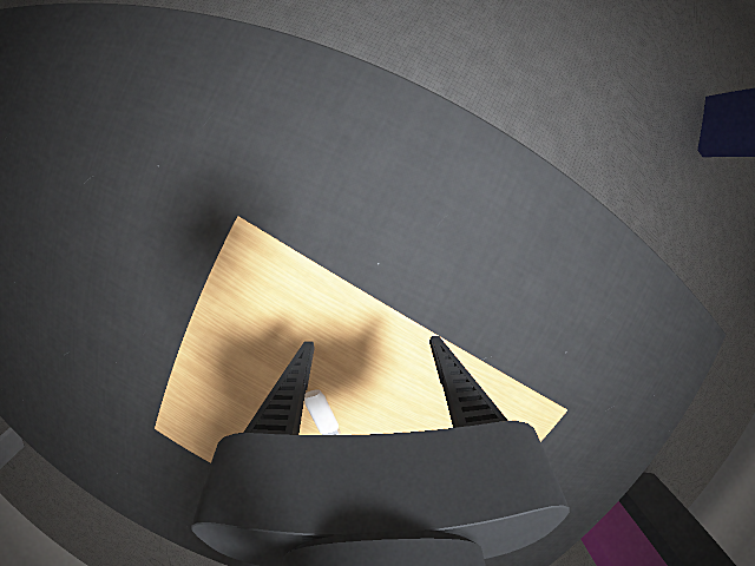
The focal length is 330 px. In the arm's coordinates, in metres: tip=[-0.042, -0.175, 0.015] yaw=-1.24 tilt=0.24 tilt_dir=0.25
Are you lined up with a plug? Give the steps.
Plug: at (321, 413)
Where the gripper would land: (367, 298)
Offset right in the picture ≈ -0.041 m
Offset up in the picture ≈ -0.092 m
Picture right, in the arm's axes = (cos(yaw), sin(yaw)) = (cos(-1.24), sin(-1.24)) = (0.325, -0.946)
Picture up, in the arm's axes = (-sin(yaw), cos(yaw)) = (0.946, 0.325)
Move = offset right × picture right + offset up × picture up = -0.041 × (0.325, -0.946) + (-0.092) × (0.946, 0.325) = (-0.100, 0.009) m
New position = tip + move = (-0.042, -0.175) + (-0.100, 0.009) = (-0.142, -0.166) m
Distance to move = √((-0.100)² + 0.009²) = 0.100 m
Lined up (within 0.02 m)? 0.100 ≥ 0.02, so no
